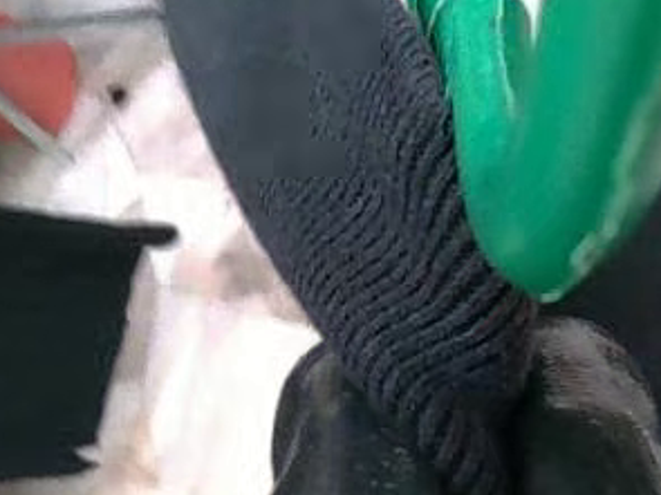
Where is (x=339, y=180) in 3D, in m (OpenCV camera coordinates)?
(0.001, -0.006, 0.080)

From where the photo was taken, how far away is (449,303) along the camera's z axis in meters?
0.067

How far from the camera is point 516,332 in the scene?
66mm

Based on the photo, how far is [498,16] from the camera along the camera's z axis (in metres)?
0.069

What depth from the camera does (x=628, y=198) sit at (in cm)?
6.6

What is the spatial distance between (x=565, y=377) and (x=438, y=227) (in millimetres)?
16

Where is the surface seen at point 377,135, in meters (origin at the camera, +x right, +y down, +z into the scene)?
(0.004, -0.009, 0.077)

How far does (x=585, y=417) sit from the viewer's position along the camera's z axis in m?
0.066

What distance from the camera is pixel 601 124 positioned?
0.064 meters

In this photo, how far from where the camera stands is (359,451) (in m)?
0.064

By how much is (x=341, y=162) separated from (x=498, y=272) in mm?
23

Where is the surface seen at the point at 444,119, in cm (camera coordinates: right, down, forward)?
(0.9, -1.0, 7.1)

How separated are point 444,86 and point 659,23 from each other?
0.019m

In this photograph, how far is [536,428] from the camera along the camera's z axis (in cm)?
6.6

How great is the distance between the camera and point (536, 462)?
6.4 cm
